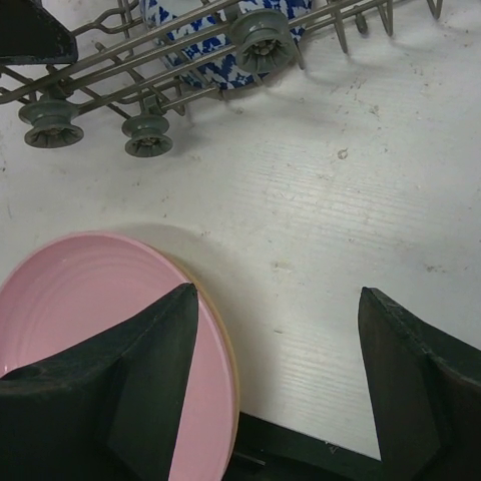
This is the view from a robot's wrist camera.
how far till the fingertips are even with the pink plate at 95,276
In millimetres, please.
88 millimetres
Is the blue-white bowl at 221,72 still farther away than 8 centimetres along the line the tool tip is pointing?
yes
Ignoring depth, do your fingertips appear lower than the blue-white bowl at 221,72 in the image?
yes
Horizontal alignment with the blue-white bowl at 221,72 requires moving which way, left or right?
left
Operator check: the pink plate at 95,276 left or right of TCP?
left
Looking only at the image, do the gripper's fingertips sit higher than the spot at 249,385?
yes
